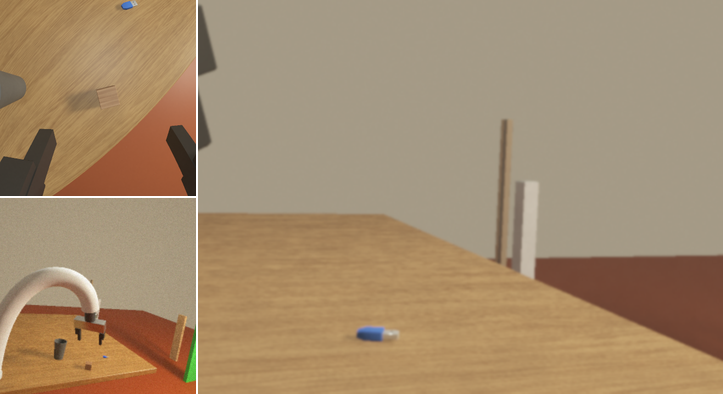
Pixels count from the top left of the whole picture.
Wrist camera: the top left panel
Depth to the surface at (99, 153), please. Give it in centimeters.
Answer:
It's about 26.7 centimeters away.
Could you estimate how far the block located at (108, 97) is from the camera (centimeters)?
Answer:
Roughly 22.4 centimeters.
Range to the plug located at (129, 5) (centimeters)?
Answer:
About 23.0 centimeters from the camera.
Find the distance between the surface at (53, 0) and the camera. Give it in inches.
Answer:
Estimated at 9.2 inches.
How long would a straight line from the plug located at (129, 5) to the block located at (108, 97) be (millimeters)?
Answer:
Best guess: 181 millimeters.
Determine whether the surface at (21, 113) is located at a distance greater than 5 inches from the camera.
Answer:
yes
